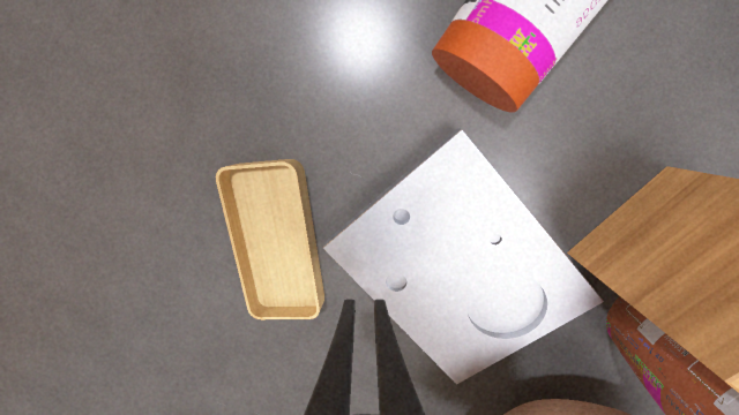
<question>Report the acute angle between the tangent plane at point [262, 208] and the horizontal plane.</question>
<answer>0°.</answer>
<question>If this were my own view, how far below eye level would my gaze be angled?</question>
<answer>72°.</answer>
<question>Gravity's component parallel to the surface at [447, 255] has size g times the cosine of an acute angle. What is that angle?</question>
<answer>90°.</answer>
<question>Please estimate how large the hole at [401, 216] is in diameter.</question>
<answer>11 millimetres.</answer>
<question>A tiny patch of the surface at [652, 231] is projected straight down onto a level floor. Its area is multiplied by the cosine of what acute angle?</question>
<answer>90°.</answer>
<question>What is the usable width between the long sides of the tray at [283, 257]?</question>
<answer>54 millimetres.</answer>
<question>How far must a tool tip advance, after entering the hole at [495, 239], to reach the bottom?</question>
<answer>4 millimetres.</answer>
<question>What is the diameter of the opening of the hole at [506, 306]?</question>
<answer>53 millimetres.</answer>
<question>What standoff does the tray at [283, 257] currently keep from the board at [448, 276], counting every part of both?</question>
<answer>10 millimetres.</answer>
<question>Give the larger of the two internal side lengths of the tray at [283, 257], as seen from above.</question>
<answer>117 millimetres.</answer>
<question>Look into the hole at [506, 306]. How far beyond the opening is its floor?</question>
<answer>6 millimetres.</answer>
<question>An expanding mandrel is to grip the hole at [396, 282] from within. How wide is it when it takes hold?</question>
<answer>15 millimetres.</answer>
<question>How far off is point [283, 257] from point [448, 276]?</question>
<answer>124 millimetres.</answer>
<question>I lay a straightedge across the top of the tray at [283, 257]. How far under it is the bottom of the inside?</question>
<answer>13 millimetres.</answer>
